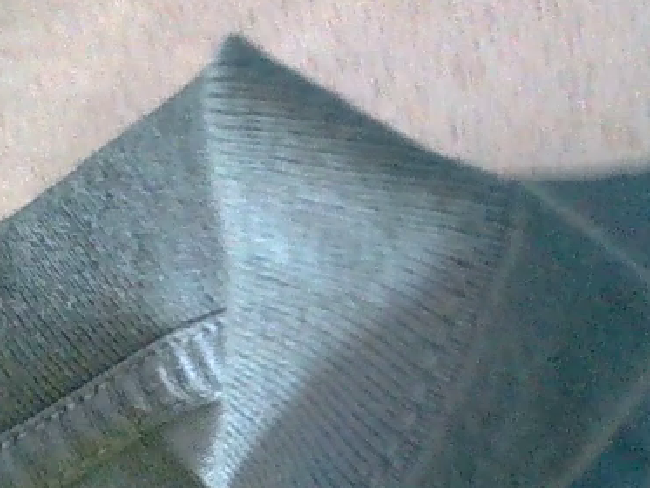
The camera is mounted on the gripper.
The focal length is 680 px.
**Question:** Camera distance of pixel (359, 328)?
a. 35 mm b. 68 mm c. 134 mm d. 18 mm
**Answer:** b

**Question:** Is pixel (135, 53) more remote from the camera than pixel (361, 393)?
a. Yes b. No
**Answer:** a

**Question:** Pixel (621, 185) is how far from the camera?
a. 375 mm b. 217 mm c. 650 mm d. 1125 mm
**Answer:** b

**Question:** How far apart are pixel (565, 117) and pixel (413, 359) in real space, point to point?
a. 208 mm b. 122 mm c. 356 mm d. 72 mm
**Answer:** a

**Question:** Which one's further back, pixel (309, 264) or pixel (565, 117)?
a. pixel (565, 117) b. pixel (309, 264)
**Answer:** a

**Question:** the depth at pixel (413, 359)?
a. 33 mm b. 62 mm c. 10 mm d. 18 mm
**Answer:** b

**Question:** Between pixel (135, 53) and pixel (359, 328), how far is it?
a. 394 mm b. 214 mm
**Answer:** a

